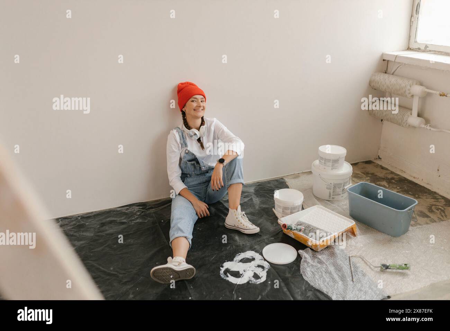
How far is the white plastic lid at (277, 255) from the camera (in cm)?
177.8
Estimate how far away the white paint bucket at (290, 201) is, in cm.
209.8
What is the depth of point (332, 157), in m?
2.24
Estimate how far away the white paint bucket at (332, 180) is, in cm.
226.6
